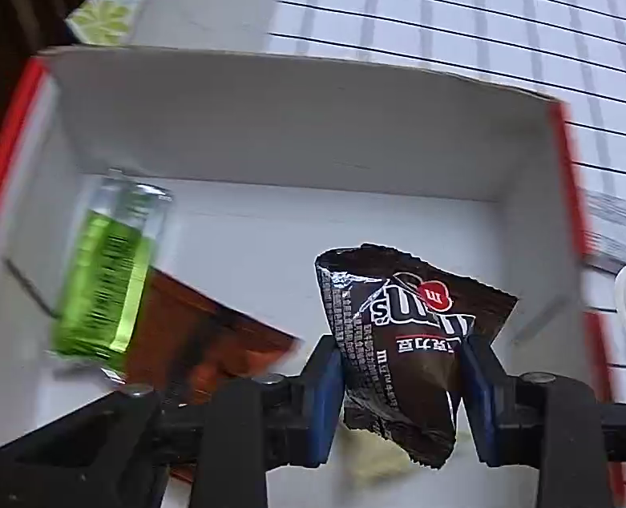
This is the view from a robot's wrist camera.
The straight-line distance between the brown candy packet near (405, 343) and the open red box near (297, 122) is 20.8 cm.
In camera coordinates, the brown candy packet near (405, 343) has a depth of 13.6 cm.
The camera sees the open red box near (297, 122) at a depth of 32.1 cm.
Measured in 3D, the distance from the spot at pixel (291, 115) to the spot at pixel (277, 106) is 1.0 cm.
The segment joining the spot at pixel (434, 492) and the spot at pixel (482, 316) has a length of 18.6 cm.
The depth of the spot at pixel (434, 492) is 29.7 cm.
